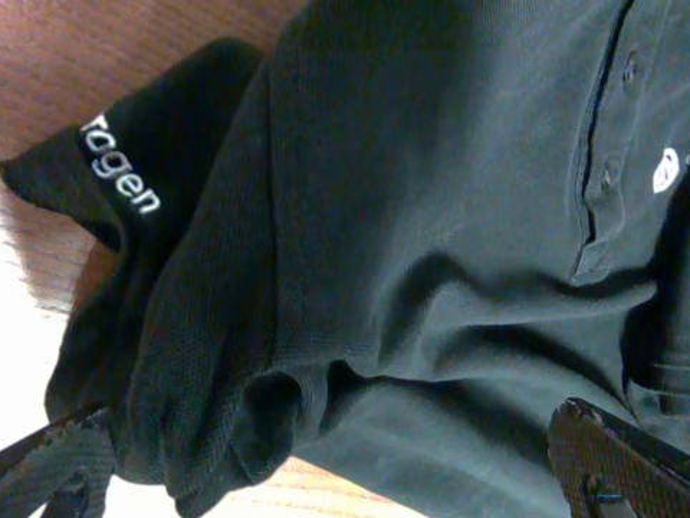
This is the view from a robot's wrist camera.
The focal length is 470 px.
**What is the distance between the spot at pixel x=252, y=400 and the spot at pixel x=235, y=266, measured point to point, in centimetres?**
That's roughly 4.6 centimetres.

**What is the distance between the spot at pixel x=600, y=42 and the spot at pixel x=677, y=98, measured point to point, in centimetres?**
That's roughly 7.8 centimetres.

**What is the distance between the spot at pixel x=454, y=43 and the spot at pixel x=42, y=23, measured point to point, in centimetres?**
That's roughly 11.2 centimetres.

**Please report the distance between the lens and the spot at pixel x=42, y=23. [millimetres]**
It's roughly 117 millimetres from the lens.

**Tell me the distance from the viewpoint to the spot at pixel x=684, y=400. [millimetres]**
It's roughly 283 millimetres from the lens.

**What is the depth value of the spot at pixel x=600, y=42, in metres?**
About 0.188 metres from the camera.

